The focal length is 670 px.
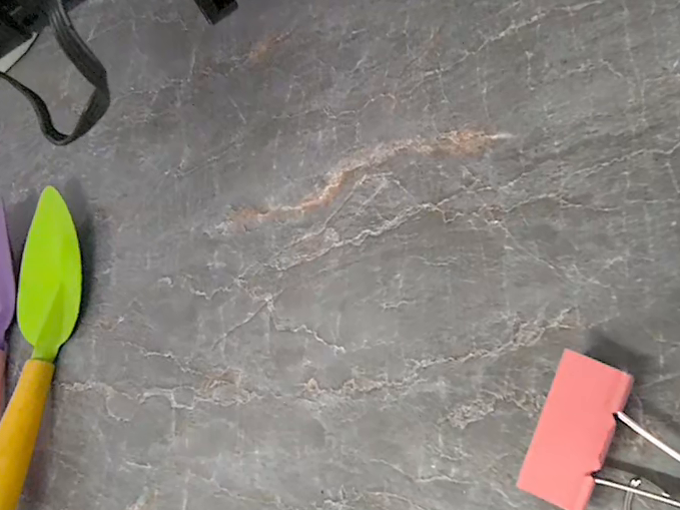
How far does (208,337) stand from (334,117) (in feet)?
0.428

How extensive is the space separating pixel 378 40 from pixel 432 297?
0.453 feet

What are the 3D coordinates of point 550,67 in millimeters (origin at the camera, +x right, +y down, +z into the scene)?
(95, -77, 293)

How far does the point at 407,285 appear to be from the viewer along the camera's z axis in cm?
30.9

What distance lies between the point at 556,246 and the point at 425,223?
0.213 feet

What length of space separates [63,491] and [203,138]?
0.215 metres

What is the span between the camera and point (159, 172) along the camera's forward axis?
1.455 ft

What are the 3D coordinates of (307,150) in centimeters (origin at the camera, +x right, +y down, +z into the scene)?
(-1.4, -5.1, 36.9)

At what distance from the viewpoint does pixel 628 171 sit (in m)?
0.259

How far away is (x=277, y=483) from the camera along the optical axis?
12.75 inches

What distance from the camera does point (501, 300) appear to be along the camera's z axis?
278mm

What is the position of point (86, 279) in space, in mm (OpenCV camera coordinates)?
(-161, 16, 462)

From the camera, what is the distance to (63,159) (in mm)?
518

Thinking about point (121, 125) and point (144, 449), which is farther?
point (121, 125)

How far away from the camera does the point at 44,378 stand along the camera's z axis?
1.478ft

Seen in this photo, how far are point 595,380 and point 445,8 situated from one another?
0.634 ft

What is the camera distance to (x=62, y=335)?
17.90 inches

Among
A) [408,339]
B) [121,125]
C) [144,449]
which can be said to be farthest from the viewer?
[121,125]

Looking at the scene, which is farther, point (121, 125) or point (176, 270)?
point (121, 125)

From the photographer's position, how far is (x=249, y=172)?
39.3 cm

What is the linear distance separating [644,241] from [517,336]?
6.0 cm

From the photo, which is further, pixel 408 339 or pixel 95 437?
pixel 95 437

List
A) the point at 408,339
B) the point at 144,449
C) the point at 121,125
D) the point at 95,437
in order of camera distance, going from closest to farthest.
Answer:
1. the point at 408,339
2. the point at 144,449
3. the point at 95,437
4. the point at 121,125
